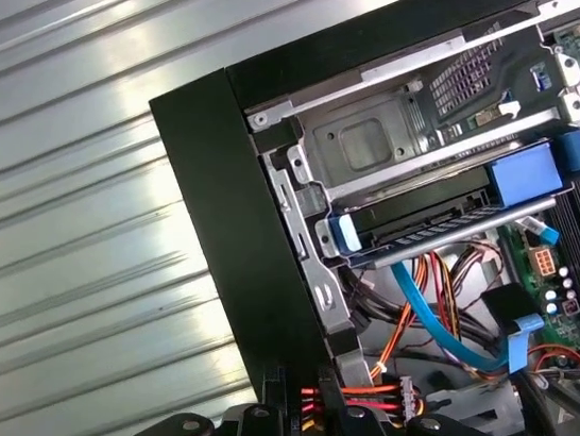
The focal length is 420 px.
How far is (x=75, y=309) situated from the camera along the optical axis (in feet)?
1.175

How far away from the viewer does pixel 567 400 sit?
0.949ft

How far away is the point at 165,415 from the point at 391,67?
1.084ft

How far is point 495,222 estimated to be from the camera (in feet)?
0.649

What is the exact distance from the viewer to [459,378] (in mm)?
341

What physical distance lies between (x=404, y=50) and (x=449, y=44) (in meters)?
0.020

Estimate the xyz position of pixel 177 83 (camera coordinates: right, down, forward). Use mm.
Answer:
(-95, -114, 352)

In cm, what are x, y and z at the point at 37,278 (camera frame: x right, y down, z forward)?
(-22.2, 5.3, 35.9)

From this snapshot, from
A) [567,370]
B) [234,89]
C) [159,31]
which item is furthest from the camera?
[159,31]

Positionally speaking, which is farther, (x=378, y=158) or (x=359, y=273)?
(x=378, y=158)

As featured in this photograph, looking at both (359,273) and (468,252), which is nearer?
(359,273)

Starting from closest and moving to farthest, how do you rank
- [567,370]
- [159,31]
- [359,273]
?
[359,273] < [567,370] < [159,31]

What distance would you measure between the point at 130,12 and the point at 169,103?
23.1 cm

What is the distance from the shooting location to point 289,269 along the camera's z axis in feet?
0.578

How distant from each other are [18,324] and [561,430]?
1.390ft

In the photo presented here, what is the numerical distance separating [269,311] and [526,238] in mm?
238

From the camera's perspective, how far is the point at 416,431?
0.341ft

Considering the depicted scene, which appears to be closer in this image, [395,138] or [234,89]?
[234,89]

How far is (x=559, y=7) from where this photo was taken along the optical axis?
17.6 cm

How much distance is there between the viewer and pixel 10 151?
1.173ft

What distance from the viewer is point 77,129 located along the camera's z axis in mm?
356

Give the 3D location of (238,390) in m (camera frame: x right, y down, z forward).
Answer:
(-0.044, 0.147, 0.355)
